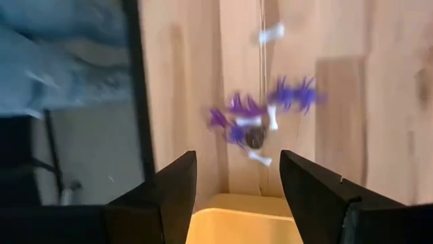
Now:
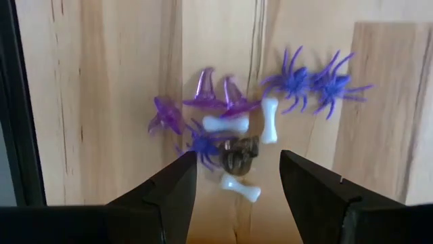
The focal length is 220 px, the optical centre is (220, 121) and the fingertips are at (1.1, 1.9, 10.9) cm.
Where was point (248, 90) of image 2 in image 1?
[260, 102]
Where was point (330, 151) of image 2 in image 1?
[312, 134]
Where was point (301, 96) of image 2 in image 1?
[289, 103]
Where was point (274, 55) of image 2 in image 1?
[272, 81]
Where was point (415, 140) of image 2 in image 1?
[365, 124]
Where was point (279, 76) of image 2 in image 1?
[275, 93]
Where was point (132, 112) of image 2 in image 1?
[199, 117]
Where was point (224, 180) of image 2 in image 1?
[249, 154]
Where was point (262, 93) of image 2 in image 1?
[267, 103]
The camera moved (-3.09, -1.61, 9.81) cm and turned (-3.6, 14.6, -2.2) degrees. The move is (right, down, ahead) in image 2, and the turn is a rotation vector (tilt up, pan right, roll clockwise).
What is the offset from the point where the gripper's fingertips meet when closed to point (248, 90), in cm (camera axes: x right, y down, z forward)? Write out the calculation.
Same point in image 1: (260, 102)
Lens distortion: small
With the camera's turn undone = (260, 102) rotated by (3.6, -14.6, 2.2) degrees = (205, 89)
Parallax in x = 205 - 248 = -43 px
Pixels from centre = 205 - 220 = -15 px
Depth = (focal length · move right - pixels from centre · move ahead) / parallax = (220 · (-3.09) - (-15) · 9.81) / (-43) = (-679.8 - (-147.15)) / (-43) = -532.65 / (-43) = 12.4 cm
Right of the camera = (x - centre x) · depth / focal length = (248 - 220) · 12.4 / 220 = 1.6 cm
Down from the camera = (y - centre y) · depth / focal length = (90 - 121) · 12.4 / 220 = -1.7 cm
Offset = (right, down, depth) - fingertips = (1.6, -1.7, 12.4) - (1.1, 1.9, 10.9) = (0.5, -3.6, 1.5) cm
Between the fingers? no
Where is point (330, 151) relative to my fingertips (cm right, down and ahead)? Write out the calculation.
Same point in image 1: (312, 134)
Lens distortion: small
With the camera's turn undone = (312, 134) rotated by (3.6, -14.6, 2.2) degrees = (251, 122)
Parallax in x = 251 - 330 = -79 px
Pixels from centre = 251 - 220 = 31 px
Depth = (focal length · move right - pixels from centre · move ahead) / parallax = (220 · (-3.09) - 31 · 9.81) / (-79) = (-679.8 - 304.11) / (-79) = -983.91 / (-79) = 12.5 cm
Right of the camera = (x - centre x) · depth / focal length = (330 - 220) · 12.5 / 220 = 6.2 cm
Down from the camera = (y - centre y) · depth / focal length = (151 - 121) · 12.5 / 220 = 1.7 cm
Offset = (right, down, depth) - fingertips = (6.2, 1.7, 12.5) - (1.1, 1.9, 10.9) = (5.1, -0.2, 1.6) cm
Between the fingers? no
